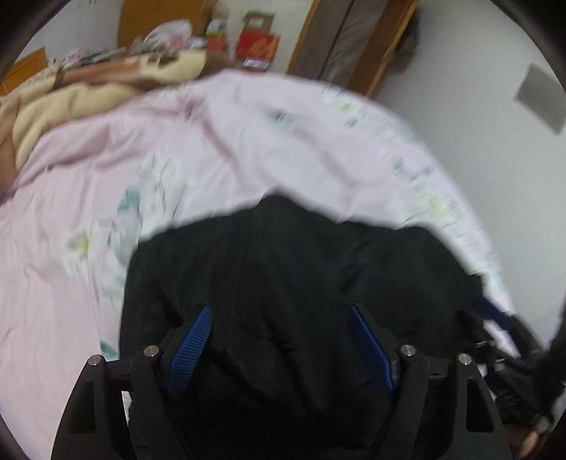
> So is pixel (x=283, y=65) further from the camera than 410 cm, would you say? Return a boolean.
False
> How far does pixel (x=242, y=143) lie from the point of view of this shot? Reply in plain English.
From the lens, pixel (x=242, y=143) is about 34.5 cm away.
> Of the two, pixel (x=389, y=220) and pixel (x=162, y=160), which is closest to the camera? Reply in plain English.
In the depth comparison of pixel (x=389, y=220) and pixel (x=162, y=160), the closer one is pixel (x=162, y=160).
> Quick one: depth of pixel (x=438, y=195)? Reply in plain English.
From the viewpoint of this photo, pixel (x=438, y=195) is 44.5 cm away.
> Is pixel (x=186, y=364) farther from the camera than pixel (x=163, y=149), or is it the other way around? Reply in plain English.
Looking at pixel (x=186, y=364) and pixel (x=163, y=149), the one further back is pixel (x=163, y=149).
